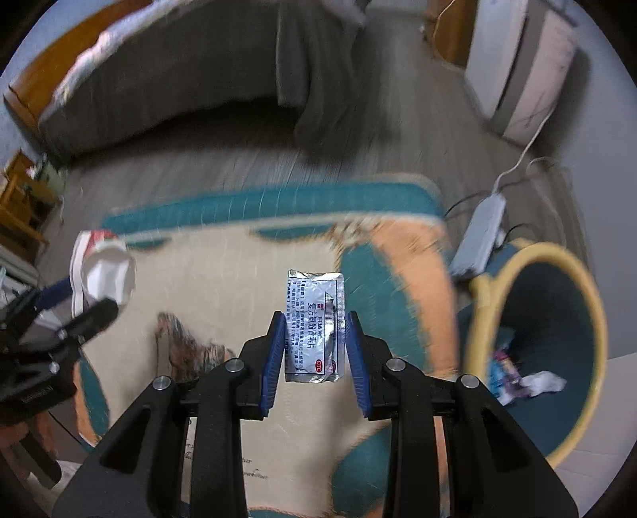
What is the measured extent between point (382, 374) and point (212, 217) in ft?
0.842

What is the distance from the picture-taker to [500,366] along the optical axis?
0.262 meters

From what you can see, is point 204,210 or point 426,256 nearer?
point 426,256

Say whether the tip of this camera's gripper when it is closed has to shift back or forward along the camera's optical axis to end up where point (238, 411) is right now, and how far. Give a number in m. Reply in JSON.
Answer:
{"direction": "back", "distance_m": 0.070}

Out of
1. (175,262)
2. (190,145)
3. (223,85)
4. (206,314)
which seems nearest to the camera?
(206,314)

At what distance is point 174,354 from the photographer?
0.722 feet

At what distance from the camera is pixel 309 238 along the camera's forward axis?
24.3 cm

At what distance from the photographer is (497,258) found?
19.0 centimetres

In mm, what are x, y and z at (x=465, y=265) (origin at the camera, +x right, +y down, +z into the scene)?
(287, 10, 408)

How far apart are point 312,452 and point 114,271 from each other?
0.220 m

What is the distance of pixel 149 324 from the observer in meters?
0.235

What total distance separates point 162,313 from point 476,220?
59.9 centimetres

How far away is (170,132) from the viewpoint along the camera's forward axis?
0.767m

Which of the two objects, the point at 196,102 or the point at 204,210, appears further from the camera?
the point at 196,102

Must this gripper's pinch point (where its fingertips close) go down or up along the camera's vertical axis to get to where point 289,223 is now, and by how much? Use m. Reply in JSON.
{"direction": "up", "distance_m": 0.075}

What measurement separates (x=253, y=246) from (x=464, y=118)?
86.1 cm

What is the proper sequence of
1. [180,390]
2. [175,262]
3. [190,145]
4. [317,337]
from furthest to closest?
[190,145] → [175,262] → [317,337] → [180,390]

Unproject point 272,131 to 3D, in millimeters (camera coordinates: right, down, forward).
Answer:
(-131, -396, 669)

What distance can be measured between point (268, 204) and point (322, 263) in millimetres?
90

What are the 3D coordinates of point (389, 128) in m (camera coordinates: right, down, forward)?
(0.220, -0.391, 0.629)

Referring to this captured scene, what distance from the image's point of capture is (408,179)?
263mm

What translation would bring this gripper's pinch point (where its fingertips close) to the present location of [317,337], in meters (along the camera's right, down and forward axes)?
(0.000, 0.002, -0.012)

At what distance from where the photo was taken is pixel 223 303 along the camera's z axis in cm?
23.5

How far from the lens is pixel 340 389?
0.189m

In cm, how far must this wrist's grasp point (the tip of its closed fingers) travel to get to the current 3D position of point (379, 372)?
5.9

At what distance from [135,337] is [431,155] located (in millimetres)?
748

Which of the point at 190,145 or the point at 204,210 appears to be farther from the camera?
the point at 190,145
